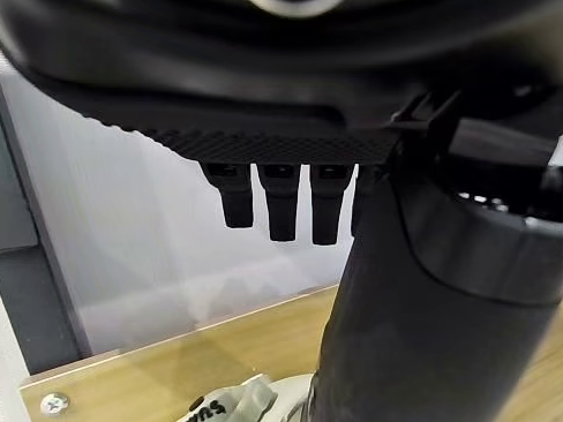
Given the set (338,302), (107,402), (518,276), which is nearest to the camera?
(518,276)

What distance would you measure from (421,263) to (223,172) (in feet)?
0.322

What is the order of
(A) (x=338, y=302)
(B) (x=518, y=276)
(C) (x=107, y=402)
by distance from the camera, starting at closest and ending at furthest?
(B) (x=518, y=276) → (A) (x=338, y=302) → (C) (x=107, y=402)

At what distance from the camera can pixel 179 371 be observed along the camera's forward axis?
212mm

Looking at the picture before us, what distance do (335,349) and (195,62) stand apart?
62 millimetres

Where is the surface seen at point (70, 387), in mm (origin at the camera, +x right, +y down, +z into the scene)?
(-113, 96, 196)

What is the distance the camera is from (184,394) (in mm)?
210

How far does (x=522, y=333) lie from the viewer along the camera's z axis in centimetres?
5.3

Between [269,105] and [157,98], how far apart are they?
0.060ft

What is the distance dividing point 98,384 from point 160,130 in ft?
0.614

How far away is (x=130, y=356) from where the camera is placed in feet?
0.678

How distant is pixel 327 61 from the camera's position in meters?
0.052

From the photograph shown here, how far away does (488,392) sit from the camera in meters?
0.058

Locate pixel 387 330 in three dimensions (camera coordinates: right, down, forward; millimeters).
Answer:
(19, 21, 60)

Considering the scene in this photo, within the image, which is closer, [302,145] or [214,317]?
[302,145]

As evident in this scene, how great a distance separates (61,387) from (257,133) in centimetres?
19.9

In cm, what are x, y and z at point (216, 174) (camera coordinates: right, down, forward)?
(-2.5, -1.4, 13.8)

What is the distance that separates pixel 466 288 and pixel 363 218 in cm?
2.0

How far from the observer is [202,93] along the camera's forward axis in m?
0.060

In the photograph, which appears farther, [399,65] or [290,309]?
[290,309]

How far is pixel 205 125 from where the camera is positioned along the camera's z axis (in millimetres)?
68

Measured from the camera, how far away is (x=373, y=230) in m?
0.059
